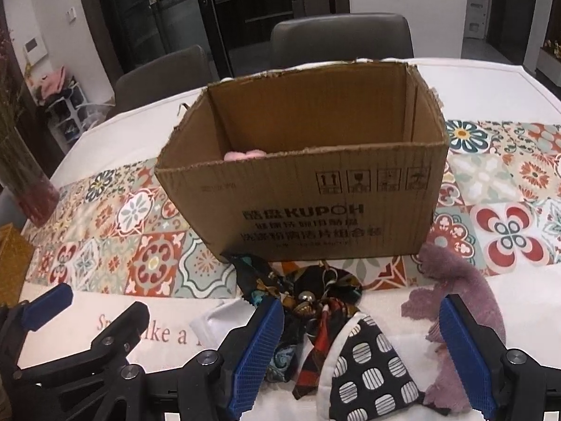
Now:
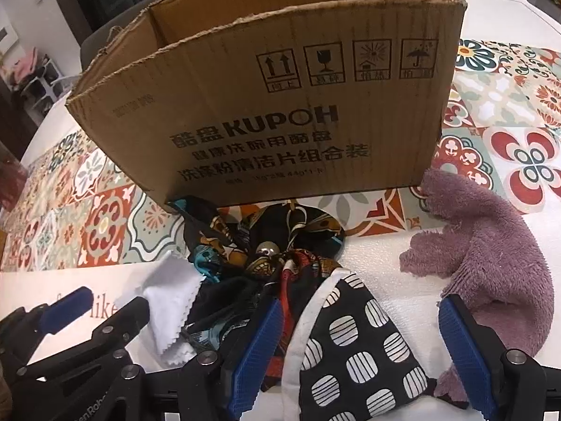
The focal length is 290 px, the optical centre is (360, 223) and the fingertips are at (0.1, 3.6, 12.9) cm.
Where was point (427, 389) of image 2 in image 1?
[418, 398]
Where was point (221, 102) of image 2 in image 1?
[285, 196]
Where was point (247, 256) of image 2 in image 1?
[295, 301]
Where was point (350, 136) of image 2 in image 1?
[370, 223]
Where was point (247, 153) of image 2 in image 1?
[297, 228]
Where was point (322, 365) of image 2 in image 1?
[346, 374]
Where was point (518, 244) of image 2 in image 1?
[480, 297]
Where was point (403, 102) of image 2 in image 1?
[407, 203]
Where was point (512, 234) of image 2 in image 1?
[477, 290]
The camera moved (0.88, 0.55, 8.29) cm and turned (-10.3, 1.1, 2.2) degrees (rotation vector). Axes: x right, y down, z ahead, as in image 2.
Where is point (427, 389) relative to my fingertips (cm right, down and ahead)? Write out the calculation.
Same point in image 1: (418, 398)
Lens distortion: too large to triangulate
Estimated depth ≈ 16.1 cm
Right of the camera ≈ 4.3 cm
Down from the camera ≈ 10.7 cm
From the fingertips = (right, down, depth) − fingertips = (4.3, 10.7, 16.1) − (0.1, 3.6, 12.9) = (4.2, 7.1, 3.2) cm
Between the fingers? no
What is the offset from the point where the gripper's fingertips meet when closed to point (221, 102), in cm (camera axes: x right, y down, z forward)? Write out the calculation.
Same point in image 1: (285, 196)
Lens distortion: too large to triangulate
Estimated depth ≈ 12.9 cm
Right of the camera ≈ -7.3 cm
Down from the camera ≈ -6.3 cm
From the fingertips = (right, down, depth) − fingertips = (-7.3, -6.3, 12.9) − (0.1, 3.6, 12.9) = (-7.4, -9.9, 0.0) cm
Between the fingers? no
